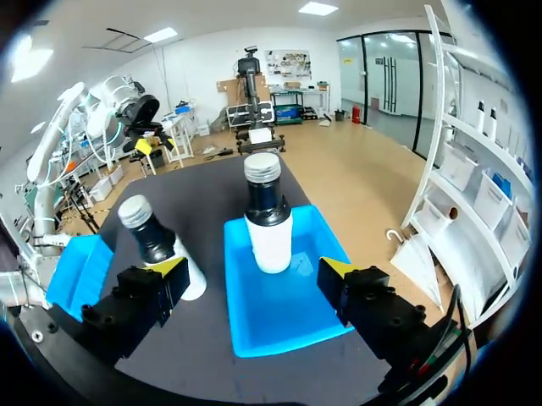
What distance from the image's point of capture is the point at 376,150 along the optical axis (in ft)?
7.76

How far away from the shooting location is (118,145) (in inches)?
18.78

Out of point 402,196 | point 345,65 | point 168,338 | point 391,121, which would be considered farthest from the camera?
point 345,65

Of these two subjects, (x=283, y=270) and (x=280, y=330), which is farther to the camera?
(x=283, y=270)

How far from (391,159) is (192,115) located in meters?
3.98

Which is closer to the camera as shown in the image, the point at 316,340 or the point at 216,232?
the point at 316,340

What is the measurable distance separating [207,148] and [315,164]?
1.90 meters

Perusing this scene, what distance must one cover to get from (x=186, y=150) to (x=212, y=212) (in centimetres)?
271.8

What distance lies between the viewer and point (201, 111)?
3.59 m

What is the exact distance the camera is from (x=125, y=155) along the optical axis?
11.420 ft

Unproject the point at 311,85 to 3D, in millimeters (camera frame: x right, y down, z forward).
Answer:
(1240, -2802, 3706)

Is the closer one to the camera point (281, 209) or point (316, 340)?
point (316, 340)

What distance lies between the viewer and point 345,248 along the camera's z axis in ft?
3.89

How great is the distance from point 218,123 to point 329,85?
2923mm

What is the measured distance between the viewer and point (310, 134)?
3.01m

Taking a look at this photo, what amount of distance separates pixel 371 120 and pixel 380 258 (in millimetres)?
3472

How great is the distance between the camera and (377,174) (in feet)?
6.05

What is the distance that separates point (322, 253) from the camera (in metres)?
0.29

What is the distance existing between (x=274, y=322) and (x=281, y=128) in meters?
3.65

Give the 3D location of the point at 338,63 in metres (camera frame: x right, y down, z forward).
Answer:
(1.991, -3.486, 3.346)

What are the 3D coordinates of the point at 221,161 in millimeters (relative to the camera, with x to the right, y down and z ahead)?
(-155, -141, 679)

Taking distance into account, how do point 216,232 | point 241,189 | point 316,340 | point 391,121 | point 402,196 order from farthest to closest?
point 391,121 > point 402,196 > point 241,189 > point 216,232 > point 316,340

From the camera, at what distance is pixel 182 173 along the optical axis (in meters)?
0.64
